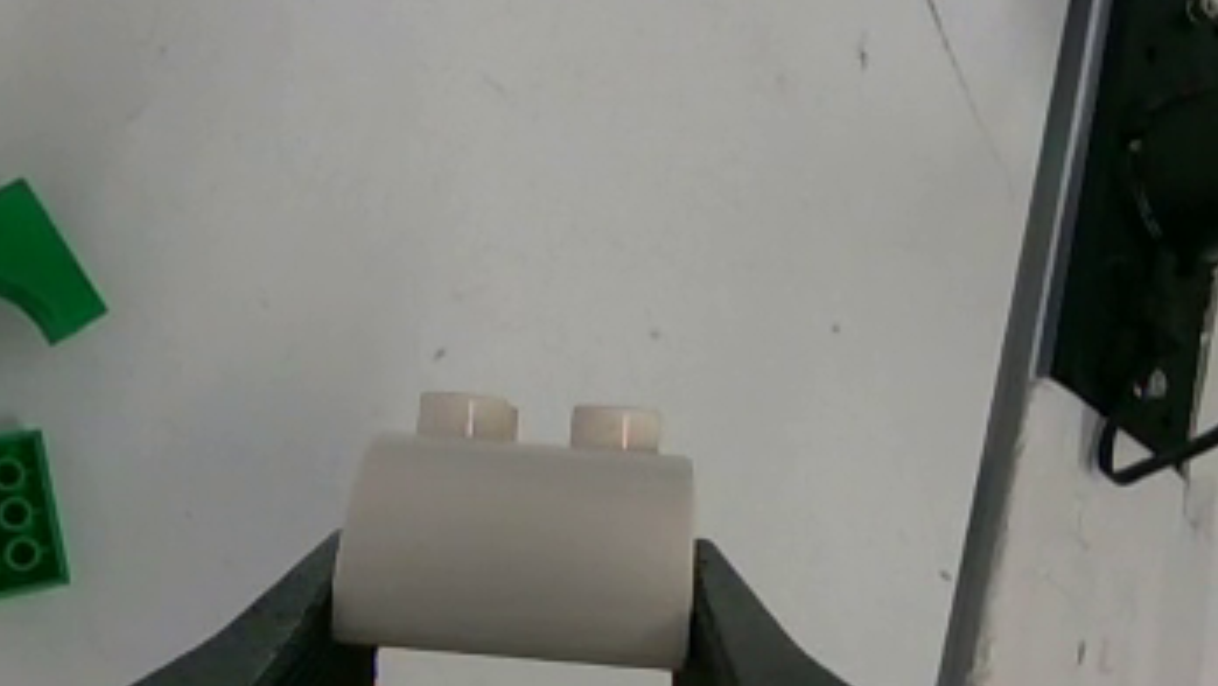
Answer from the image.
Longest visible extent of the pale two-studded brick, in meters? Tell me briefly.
The true length of the pale two-studded brick, not its pixel size, is 0.031 meters.
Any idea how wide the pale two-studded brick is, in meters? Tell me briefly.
The true width of the pale two-studded brick is 0.020 meters.
